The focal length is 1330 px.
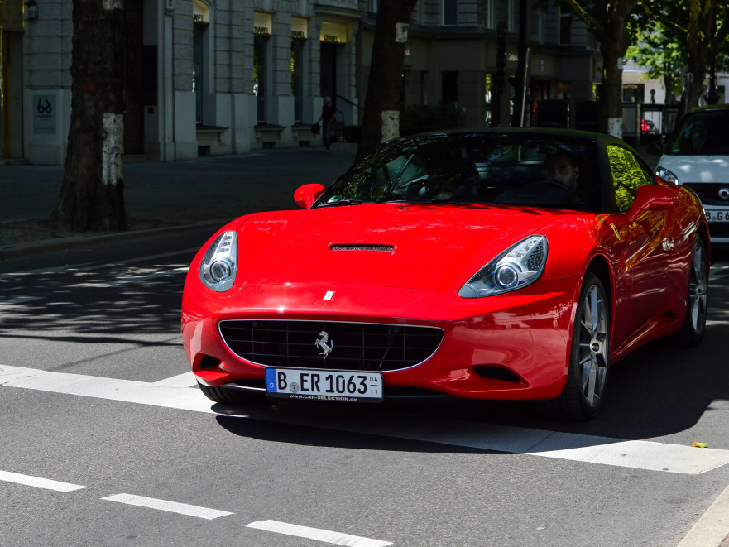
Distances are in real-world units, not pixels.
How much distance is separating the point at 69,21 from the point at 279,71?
39.7 feet

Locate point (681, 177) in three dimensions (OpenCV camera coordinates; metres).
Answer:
(3.30, -1.00, 13.85)

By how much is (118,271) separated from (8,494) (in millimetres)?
7943

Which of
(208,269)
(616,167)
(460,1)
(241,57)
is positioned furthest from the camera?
(460,1)

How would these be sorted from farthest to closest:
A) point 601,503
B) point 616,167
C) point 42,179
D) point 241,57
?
point 241,57 > point 42,179 > point 616,167 > point 601,503

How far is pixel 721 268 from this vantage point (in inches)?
516

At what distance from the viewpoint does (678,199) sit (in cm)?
816

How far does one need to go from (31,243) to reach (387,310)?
31.7 feet

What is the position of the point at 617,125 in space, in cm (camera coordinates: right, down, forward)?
(613, -359, 3221)

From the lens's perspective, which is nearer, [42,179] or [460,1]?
[42,179]

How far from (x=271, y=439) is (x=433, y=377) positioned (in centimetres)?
86

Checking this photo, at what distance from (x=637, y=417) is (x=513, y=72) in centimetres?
4856

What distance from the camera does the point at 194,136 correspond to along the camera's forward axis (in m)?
33.4

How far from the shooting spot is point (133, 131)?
107 ft

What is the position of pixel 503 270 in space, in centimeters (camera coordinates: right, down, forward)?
(61, -1, 585)

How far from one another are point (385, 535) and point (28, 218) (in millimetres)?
13638

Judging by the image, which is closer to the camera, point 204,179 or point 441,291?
point 441,291

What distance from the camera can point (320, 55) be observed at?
44719 mm

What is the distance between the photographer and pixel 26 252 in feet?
46.8

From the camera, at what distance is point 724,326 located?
9525 mm

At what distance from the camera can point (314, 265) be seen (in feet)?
19.6

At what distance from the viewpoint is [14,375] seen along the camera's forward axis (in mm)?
7520

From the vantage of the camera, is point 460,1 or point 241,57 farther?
point 460,1
